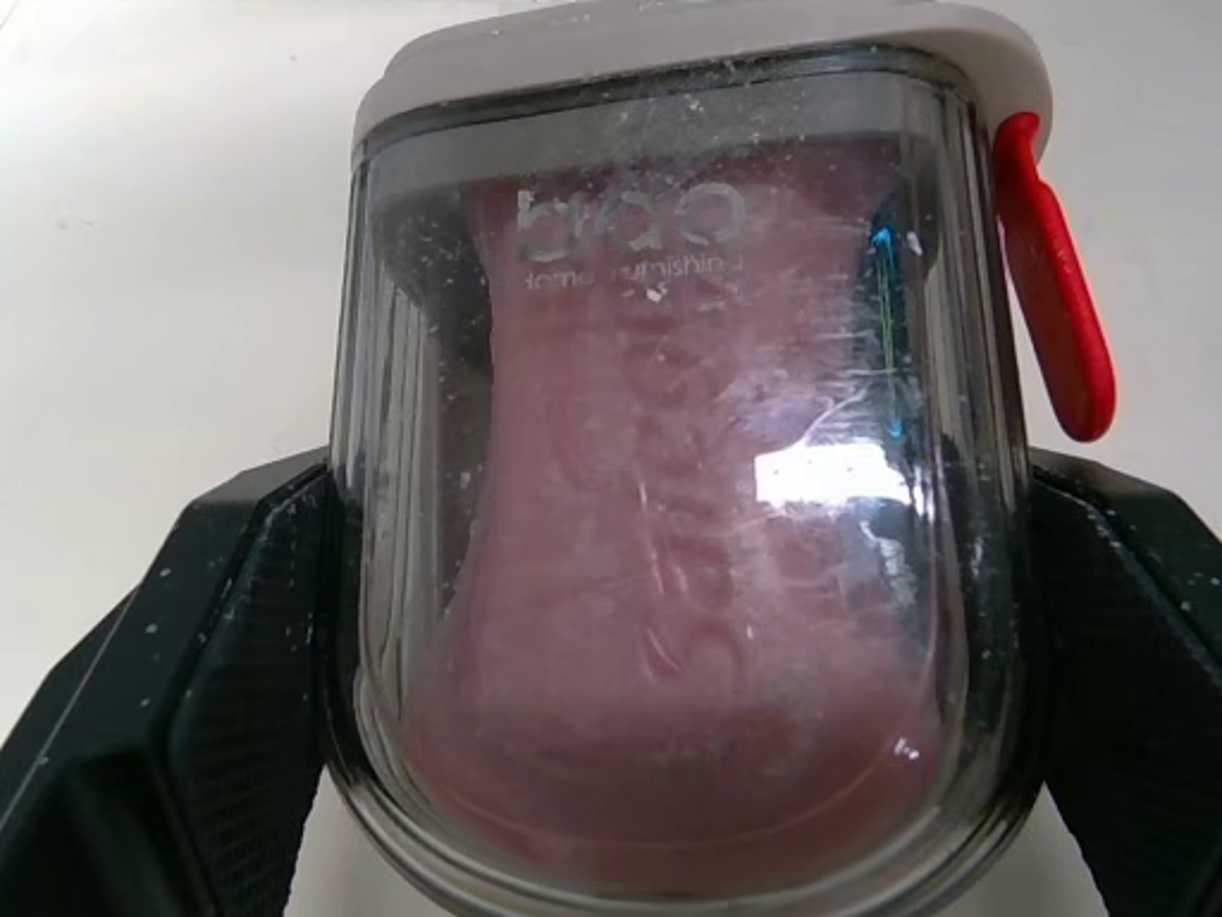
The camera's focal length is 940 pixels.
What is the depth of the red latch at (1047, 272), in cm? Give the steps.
Real size: about 3.2 cm
Opposite edges: (1003, 126), (1099, 438)
Size in the image = sqrt((1099 - 1003)^2 + (438 - 126)^2) = 326 px
Distance = focal length * real size / size in the image = 940 * 3.2 / 326 = 9.2 cm
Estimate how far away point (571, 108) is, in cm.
8.7
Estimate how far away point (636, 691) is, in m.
0.07
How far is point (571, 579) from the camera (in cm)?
7.5
